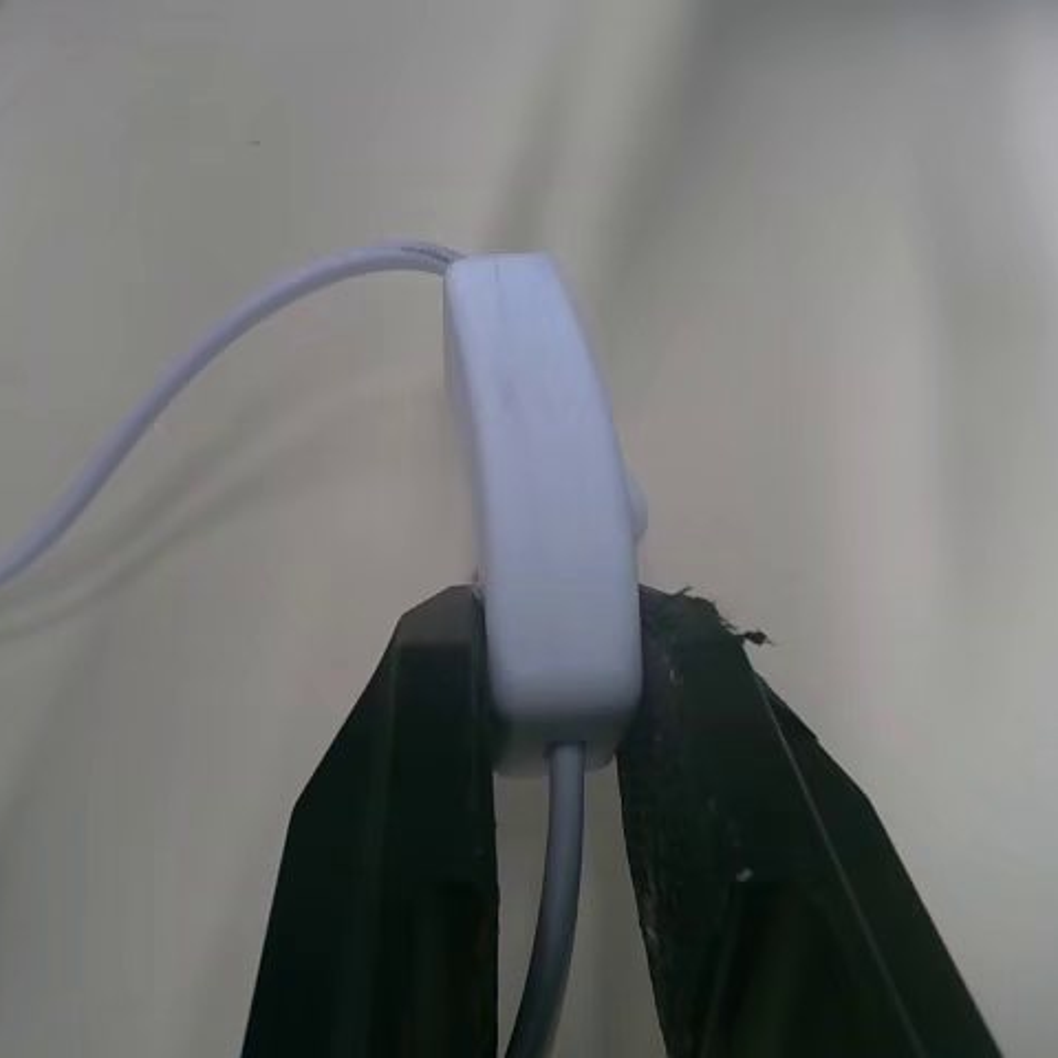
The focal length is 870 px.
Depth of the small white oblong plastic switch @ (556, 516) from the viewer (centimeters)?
7.9 cm
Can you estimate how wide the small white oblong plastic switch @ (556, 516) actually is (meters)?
0.015 m
